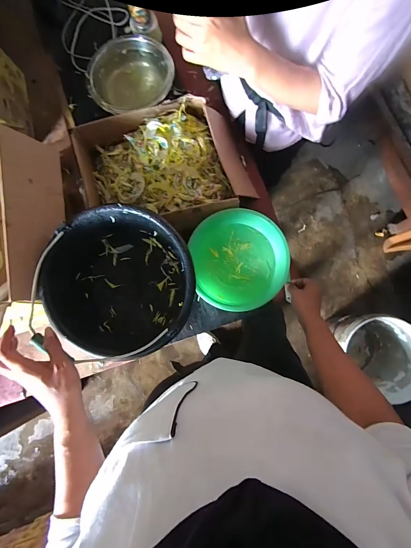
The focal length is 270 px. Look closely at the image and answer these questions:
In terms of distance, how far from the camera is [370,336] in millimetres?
1255

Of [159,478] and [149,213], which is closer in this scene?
[159,478]

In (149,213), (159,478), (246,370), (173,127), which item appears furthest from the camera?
(173,127)

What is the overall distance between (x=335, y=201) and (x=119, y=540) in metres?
1.500

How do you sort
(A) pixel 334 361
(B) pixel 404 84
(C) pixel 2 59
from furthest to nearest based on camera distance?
(B) pixel 404 84
(C) pixel 2 59
(A) pixel 334 361

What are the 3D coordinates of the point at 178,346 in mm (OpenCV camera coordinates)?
(-138, 368, 1345)

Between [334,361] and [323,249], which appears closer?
[334,361]

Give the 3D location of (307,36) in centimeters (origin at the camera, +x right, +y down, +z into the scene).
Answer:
(15.7, -36.7, 41.2)

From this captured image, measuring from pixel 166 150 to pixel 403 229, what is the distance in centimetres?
116.1

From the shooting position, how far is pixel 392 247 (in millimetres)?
1256

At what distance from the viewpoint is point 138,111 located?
0.617 metres

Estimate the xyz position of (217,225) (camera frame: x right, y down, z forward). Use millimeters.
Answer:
(28, -115, 636)

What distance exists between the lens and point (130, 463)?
233 mm

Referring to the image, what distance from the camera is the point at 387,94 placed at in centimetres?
108.4

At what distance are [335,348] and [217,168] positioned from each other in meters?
0.485

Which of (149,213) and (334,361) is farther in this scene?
(149,213)

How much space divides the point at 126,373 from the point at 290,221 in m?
1.133

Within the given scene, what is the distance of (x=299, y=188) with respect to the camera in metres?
1.371

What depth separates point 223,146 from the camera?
642 millimetres

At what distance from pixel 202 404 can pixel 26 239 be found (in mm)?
430

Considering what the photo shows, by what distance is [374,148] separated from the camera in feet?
4.438

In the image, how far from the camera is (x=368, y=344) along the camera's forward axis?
1.268 metres

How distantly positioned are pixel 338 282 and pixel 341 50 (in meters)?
1.107
